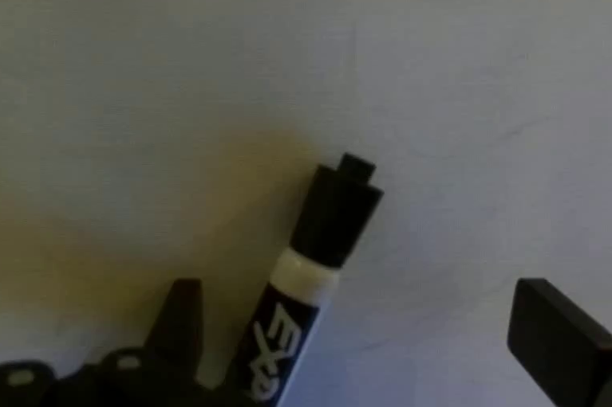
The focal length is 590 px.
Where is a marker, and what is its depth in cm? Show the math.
Pixel: (341, 199)
Edge pixels: (276, 264), (333, 292)
Size in the image = sqrt((333 - 276)^2 + (292 - 264)^2) = 64 px
Actual size: about 1.7 cm
Distance from the camera = focal length * actual size / size in the image = 590 * 1.7 / 64 = 15.7 cm
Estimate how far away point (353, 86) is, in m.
0.154
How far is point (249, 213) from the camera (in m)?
0.156
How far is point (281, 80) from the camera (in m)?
0.148
